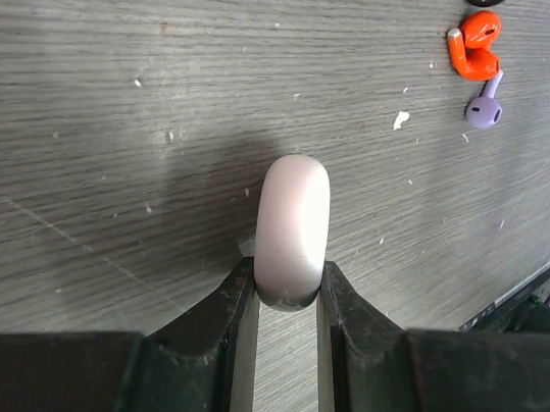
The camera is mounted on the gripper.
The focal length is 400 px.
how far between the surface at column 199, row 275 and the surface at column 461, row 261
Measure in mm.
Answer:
Somewhere around 214 mm.
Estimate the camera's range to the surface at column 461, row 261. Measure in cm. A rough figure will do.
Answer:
That's 28 cm.
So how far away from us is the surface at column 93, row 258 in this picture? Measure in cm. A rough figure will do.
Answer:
11 cm, roughly.
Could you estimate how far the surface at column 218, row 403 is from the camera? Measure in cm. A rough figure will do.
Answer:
Estimated at 7 cm.
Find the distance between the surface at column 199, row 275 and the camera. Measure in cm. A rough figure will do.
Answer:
Close to 14 cm.
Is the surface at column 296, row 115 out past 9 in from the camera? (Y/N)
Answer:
N
